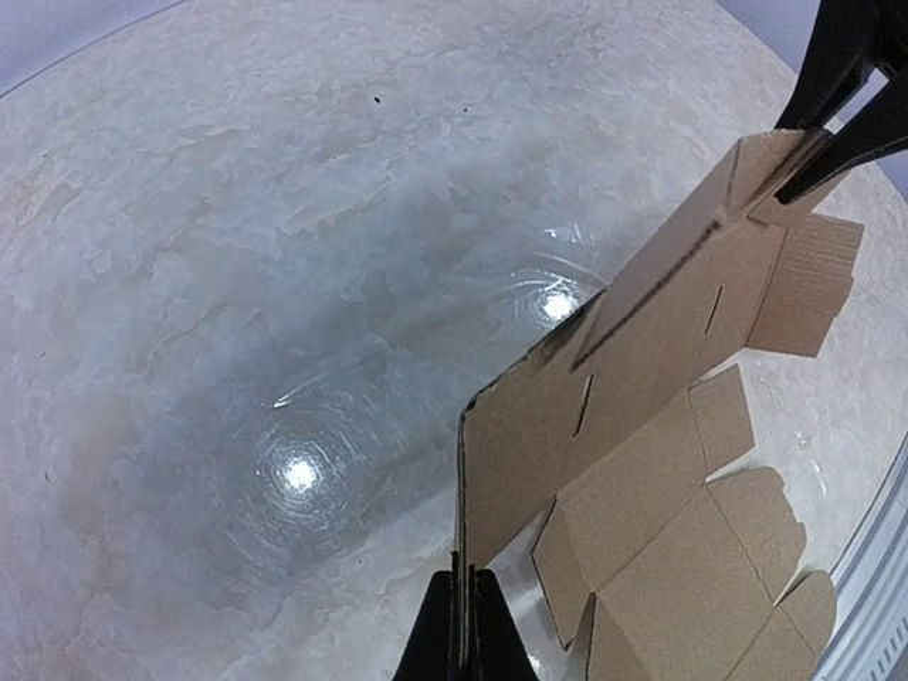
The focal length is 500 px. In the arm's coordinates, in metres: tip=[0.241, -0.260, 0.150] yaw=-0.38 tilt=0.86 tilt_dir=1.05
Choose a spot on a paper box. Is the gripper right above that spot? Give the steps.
Paper box: pixel (632, 504)
Spot straight below the gripper: (413, 561)
Offset right in the picture ≈ 0.114 m
Offset up in the picture ≈ 0.023 m
Picture right, in the arm's axes = (cos(yaw), sin(yaw)) = (cos(-0.38), sin(-0.38)) = (0.929, -0.371)
Picture up, in the arm's axes = (-sin(yaw), cos(yaw)) = (0.371, 0.929)
Move = offset right × picture right + offset up × picture up = 0.114 × (0.929, -0.371) + 0.023 × (0.371, 0.929) = (0.114, -0.021) m
New position = tip + move = (0.241, -0.260) + (0.114, -0.021) = (0.355, -0.281) m
Distance to move = √(0.114² + (-0.021)²) = 0.116 m
Lined up (within 0.02 m)? 0.116 ≥ 0.02, so no
